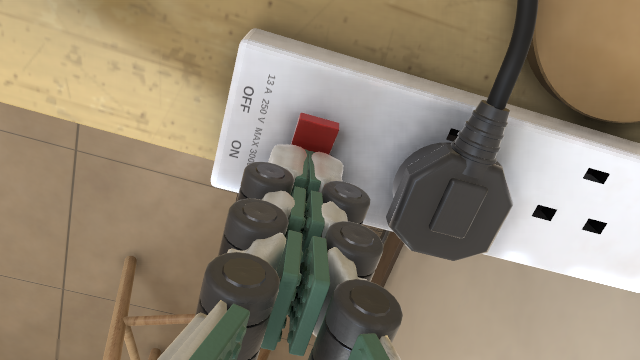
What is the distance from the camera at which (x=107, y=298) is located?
3.886ft

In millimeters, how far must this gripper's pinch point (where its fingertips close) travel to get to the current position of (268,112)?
33

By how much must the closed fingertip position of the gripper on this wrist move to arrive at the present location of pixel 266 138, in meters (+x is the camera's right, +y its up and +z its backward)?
(-0.012, 0.021, -0.012)

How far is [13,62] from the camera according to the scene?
7.04 inches

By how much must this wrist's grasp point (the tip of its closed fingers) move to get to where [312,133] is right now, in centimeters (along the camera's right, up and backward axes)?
(0.4, 2.2, -0.6)

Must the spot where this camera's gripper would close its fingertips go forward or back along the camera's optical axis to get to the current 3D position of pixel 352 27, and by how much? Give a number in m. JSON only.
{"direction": "forward", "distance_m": 0.025}

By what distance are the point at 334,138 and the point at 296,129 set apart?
1.3 centimetres

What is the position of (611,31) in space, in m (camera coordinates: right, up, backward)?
(0.106, 0.054, -0.166)

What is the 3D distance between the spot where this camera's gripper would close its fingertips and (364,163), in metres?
0.031

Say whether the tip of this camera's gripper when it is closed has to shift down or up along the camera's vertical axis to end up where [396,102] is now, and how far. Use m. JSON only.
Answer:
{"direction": "up", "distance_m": 0.033}

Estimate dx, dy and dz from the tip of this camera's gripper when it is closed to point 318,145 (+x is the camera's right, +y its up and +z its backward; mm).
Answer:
(6, 18, -9)

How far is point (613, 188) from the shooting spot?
0.172 metres

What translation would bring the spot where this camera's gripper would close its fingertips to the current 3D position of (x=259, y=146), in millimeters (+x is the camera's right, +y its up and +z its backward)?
(-15, 18, -14)

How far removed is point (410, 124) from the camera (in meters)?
0.160

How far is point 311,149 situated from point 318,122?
1.2cm

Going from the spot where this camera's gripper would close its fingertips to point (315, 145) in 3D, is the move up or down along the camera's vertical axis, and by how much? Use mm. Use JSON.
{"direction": "up", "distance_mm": 18}

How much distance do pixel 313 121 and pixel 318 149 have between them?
12mm

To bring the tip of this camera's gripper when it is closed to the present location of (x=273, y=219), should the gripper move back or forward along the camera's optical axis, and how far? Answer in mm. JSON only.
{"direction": "back", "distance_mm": 40}

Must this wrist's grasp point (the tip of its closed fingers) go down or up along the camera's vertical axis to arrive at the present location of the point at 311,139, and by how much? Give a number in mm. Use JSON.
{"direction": "up", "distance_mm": 20}

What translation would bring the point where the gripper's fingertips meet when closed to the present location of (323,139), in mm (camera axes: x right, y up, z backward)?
(8, 20, -7)
